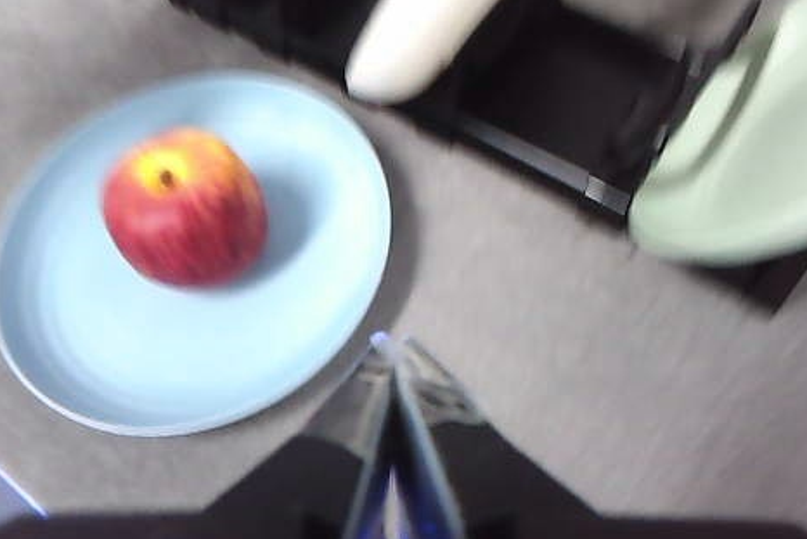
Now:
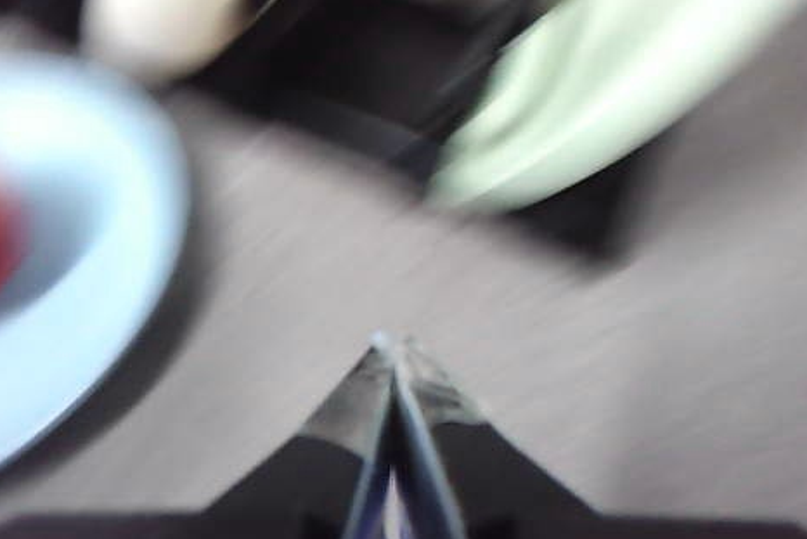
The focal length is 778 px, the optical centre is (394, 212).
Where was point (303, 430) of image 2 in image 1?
on the gripper
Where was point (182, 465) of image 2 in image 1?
hidden
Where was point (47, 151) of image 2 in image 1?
[277, 147]
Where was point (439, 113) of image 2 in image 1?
[619, 149]
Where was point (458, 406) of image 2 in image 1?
on the gripper
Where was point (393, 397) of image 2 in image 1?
on the gripper
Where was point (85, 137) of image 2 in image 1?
[310, 140]
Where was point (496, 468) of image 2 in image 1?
on the gripper
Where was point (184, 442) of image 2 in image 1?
hidden
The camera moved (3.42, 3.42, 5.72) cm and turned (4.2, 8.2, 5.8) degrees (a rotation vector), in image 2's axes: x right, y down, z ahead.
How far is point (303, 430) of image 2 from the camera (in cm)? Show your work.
In image 1: it moves with the camera, so can't triangulate
Estimated depth: about 9.8 cm
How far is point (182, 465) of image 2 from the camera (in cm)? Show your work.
In image 1: hidden, so can't triangulate
Estimated depth: about 28.3 cm
